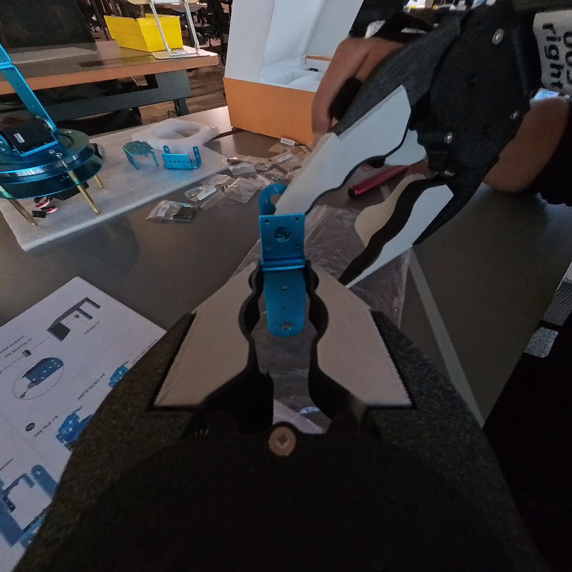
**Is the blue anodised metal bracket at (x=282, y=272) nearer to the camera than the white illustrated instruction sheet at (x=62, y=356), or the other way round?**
The blue anodised metal bracket.

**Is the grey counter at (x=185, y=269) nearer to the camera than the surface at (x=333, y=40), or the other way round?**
The grey counter at (x=185, y=269).

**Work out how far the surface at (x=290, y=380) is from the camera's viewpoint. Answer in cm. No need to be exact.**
The depth is 19 cm.

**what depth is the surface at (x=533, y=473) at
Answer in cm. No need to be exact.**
I'd say 16 cm.

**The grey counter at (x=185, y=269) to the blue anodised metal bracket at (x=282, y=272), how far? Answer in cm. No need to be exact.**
I'd say 17 cm.

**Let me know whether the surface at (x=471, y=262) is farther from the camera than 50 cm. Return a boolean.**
False

